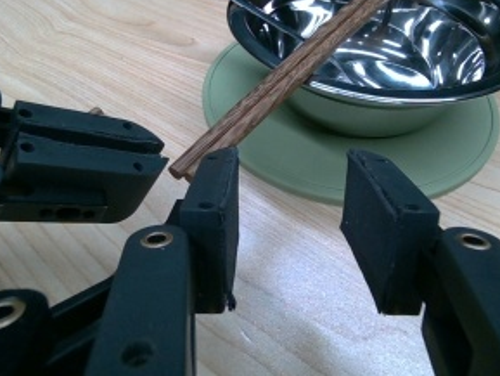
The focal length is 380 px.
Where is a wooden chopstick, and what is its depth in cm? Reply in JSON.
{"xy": [289, 75], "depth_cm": 13.0}
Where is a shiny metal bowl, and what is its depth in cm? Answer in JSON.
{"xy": [445, 47], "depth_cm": 19.8}
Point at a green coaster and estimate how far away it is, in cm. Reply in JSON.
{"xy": [291, 151], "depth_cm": 18.0}
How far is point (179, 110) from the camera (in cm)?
20.6
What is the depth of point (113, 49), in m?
0.247
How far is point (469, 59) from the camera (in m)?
0.183
